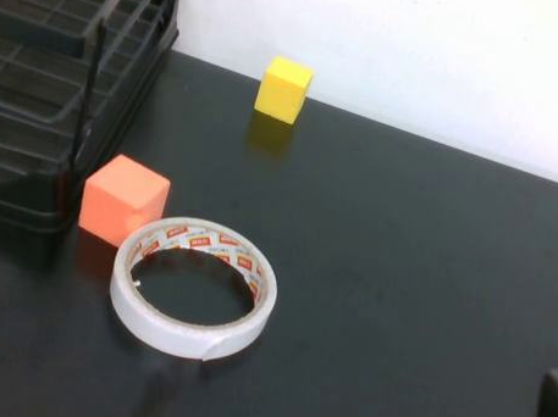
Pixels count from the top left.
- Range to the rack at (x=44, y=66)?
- I'd estimate 553mm.
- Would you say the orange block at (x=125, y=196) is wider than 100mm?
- no
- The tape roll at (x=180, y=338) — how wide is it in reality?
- About 92mm.
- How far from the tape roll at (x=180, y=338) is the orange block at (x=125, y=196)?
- The distance is about 93mm.
